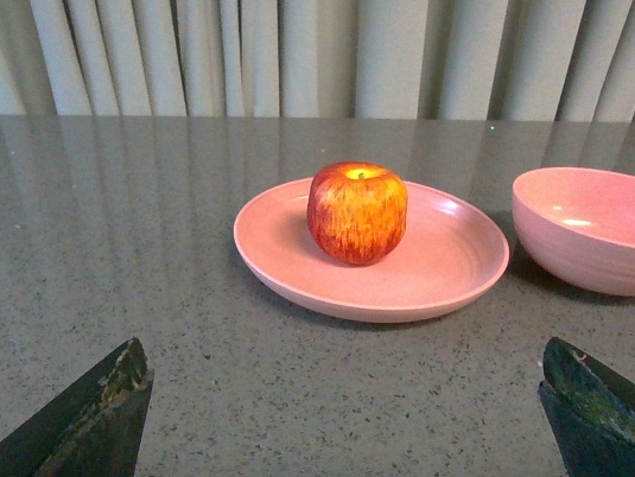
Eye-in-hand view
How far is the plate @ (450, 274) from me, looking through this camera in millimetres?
The plate @ (450, 274) sits 333 mm from the camera.
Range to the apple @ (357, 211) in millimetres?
Measured from the camera, the apple @ (357, 211) is 308 mm away.
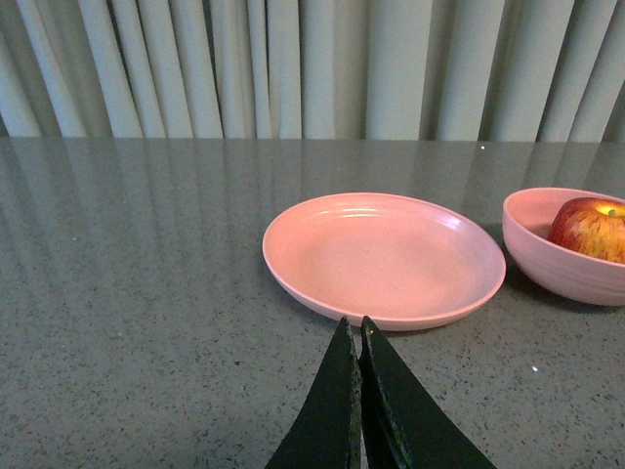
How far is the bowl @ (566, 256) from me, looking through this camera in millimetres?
The bowl @ (566, 256) sits 262 mm from the camera.
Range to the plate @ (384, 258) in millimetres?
Measured from the camera, the plate @ (384, 258) is 342 mm away.
